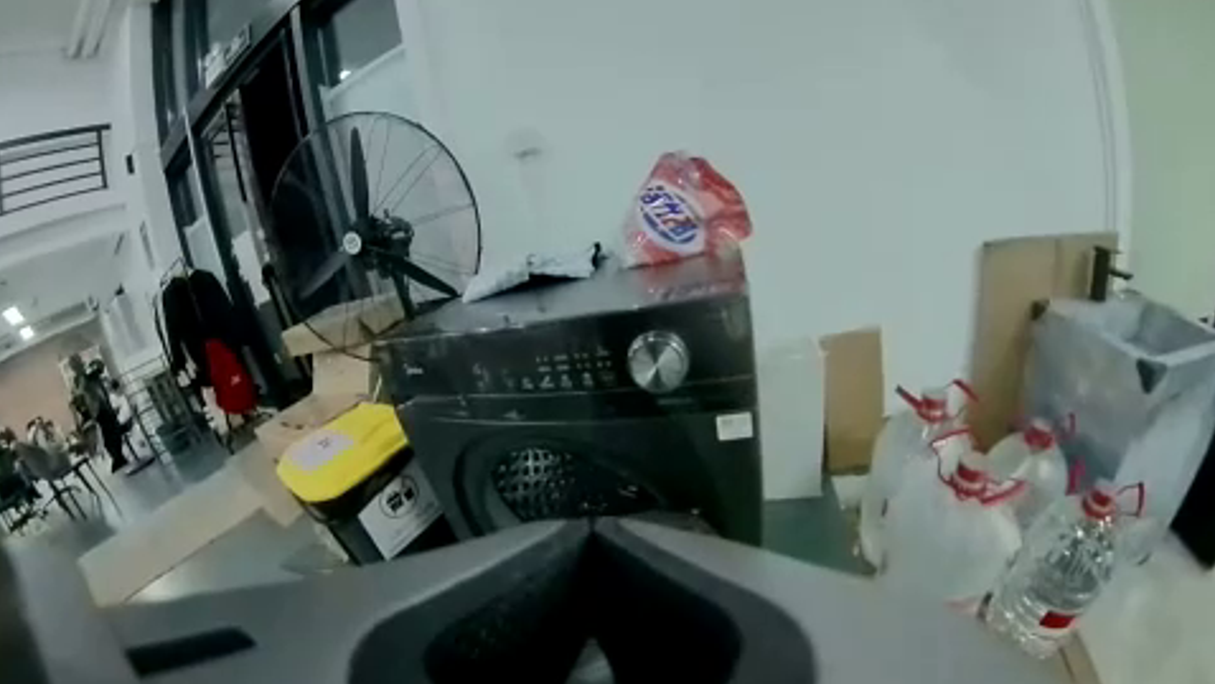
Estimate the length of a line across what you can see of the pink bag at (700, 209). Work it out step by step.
Physical size ≈ 20.0 cm
Edges: (631, 209), (746, 209)
Apparent size = 746 - 631 = 115 px
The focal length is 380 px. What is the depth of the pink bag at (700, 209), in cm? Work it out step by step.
Distance = focal length * physical size / apparent size = 380 * 20.0 / 115 = 66.1 cm
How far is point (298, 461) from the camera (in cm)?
85.4
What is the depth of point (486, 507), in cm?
68.0
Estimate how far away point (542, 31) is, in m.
1.022
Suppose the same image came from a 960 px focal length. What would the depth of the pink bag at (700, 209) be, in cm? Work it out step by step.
Distance = focal length * physical size / apparent size = 960 * 20.0 / 115 = 167.0 cm
